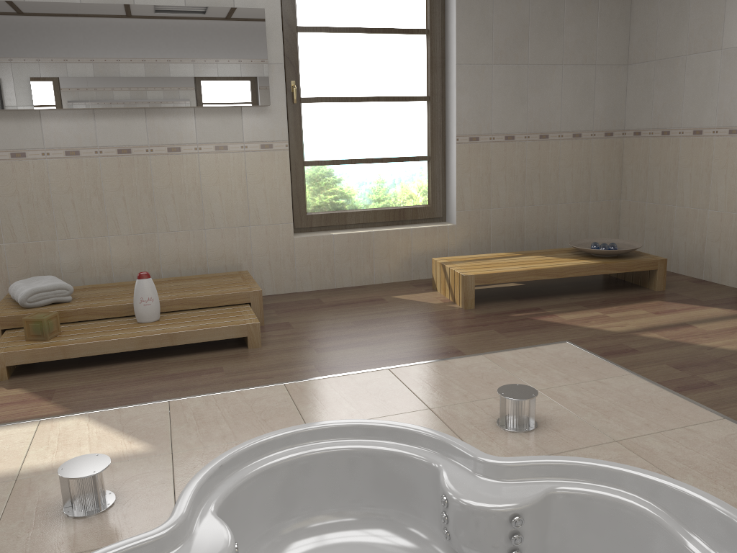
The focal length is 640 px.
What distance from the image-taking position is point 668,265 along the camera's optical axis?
4.88 m

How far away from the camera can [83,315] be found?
137 inches

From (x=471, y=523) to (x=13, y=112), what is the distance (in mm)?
3524

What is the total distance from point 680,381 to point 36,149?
3.78 meters

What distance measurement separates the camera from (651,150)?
16.2 feet

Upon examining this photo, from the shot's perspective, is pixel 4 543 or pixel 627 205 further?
pixel 627 205

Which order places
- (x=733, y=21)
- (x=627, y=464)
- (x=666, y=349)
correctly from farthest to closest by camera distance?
(x=733, y=21) > (x=666, y=349) > (x=627, y=464)

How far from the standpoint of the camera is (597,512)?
2046mm

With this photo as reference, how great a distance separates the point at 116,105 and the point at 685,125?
12.8ft

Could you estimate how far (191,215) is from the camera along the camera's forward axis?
4266mm

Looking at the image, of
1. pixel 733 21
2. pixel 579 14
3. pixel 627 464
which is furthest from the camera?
pixel 579 14

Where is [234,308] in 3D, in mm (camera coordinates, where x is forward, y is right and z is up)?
(3670, -768, -184)

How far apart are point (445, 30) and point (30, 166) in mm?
3004

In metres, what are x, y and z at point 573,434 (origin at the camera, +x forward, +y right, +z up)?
(2.32, 0.75, -0.57)

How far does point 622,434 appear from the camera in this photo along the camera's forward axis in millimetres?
2310

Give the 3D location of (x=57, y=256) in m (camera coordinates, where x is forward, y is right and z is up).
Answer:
(4.06, -1.97, 0.13)

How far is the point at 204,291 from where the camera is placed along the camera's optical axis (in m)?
3.75

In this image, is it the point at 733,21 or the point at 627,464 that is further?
the point at 733,21

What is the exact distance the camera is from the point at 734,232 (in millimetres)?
4296

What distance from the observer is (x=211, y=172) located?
4252 millimetres

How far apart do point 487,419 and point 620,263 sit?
221 centimetres

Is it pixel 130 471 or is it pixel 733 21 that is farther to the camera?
pixel 733 21

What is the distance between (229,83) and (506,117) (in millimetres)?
2077
